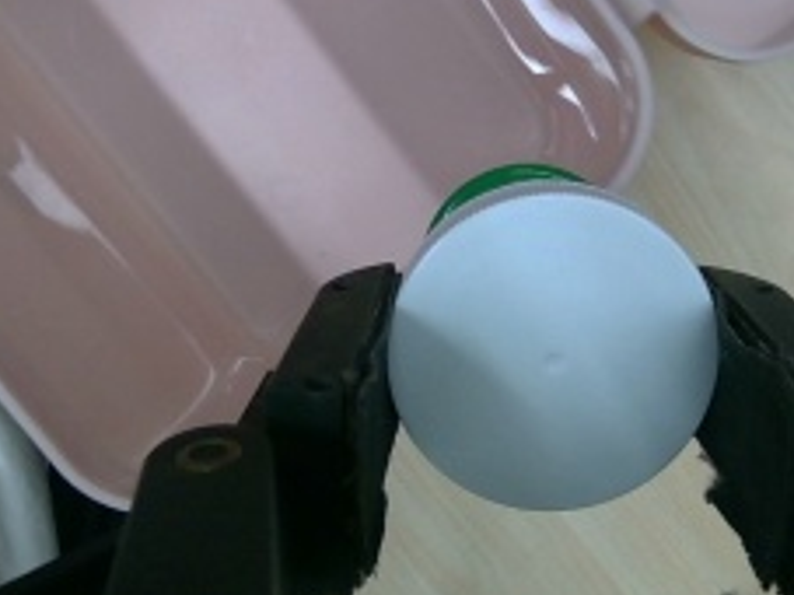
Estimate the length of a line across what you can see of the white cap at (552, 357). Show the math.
Physical size ≈ 4.0 cm
Edges: (552, 183), (552, 509)
Apparent size = 509 − 183 = 326 px
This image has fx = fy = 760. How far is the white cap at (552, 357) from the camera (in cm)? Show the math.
Distance from the camera = focal length × physical size ÷ apparent size = 760 × 4.0 ÷ 326 = 9.3 cm
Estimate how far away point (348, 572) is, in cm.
7.6
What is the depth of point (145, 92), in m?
0.280
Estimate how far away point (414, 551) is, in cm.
30.8
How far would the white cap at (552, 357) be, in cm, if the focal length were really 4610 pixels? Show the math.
Distance from the camera = focal length × physical size ÷ apparent size = 4610 × 4.0 ÷ 326 = 56.6 cm
